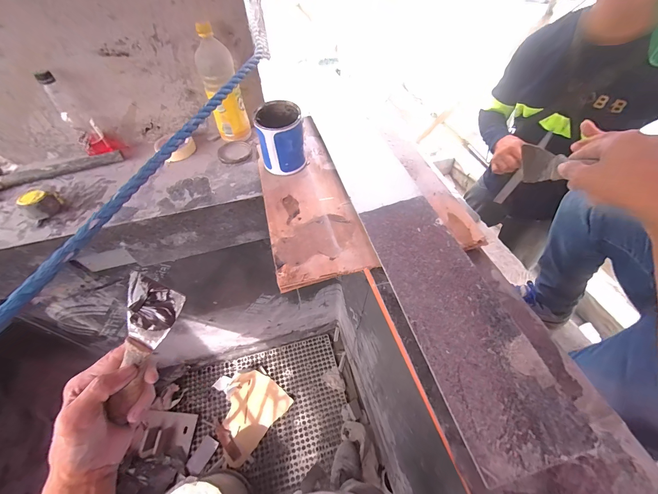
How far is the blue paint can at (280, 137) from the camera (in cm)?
62.2
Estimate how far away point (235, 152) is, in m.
0.72
